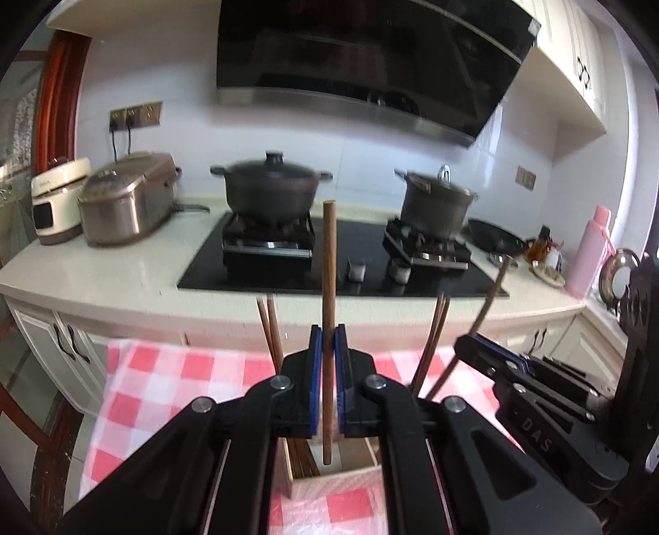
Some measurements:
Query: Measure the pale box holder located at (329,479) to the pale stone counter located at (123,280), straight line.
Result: 505 millimeters
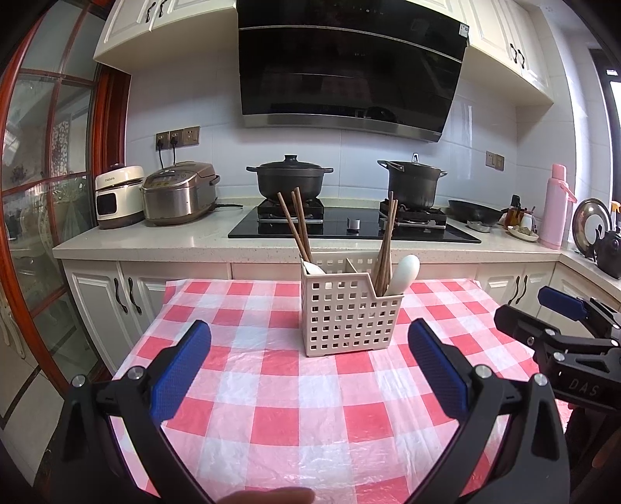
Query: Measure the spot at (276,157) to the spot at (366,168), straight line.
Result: 434 millimeters
